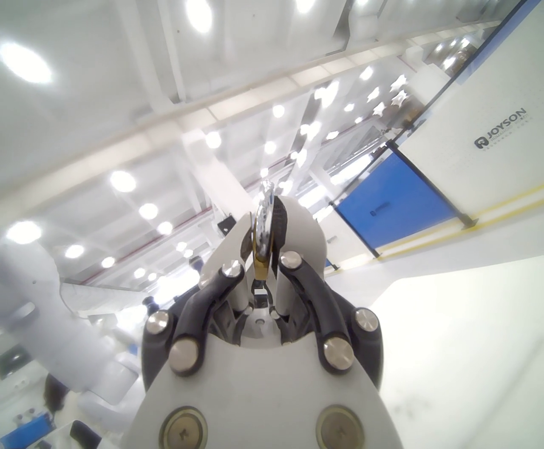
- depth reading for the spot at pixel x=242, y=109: 3.60 meters
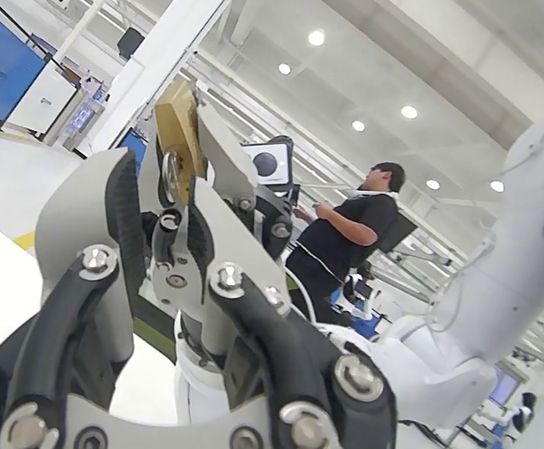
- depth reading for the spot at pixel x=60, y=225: 0.10 meters
